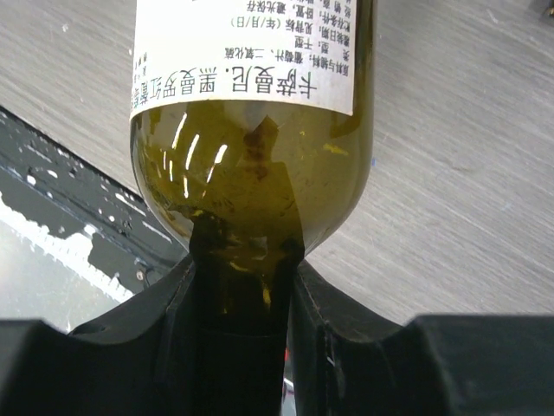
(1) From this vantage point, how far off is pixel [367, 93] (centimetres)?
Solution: 10.4 cm, roughly.
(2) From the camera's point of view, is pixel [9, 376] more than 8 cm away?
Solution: nope
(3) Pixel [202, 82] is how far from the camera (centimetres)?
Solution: About 8.6 cm.
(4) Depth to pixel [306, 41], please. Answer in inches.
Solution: Around 3.4 in.
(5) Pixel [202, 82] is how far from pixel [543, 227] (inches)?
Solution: Around 13.3 in, point to point.
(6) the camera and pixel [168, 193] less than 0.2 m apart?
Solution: yep
